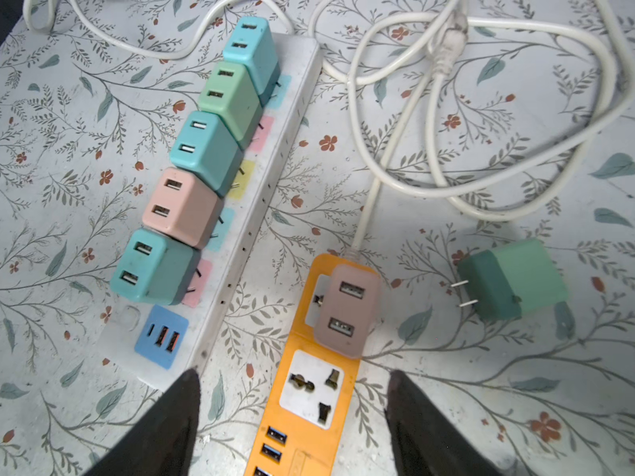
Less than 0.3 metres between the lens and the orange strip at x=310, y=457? Yes
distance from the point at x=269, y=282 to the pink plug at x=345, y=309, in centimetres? Roughly 10.1 centimetres
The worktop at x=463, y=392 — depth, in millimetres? Roughly 192 millimetres
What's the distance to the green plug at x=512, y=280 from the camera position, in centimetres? Roughly 18.3 centimetres
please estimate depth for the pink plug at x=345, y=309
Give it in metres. Roughly 0.138 metres
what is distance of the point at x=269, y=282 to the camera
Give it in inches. Roughly 8.8 inches
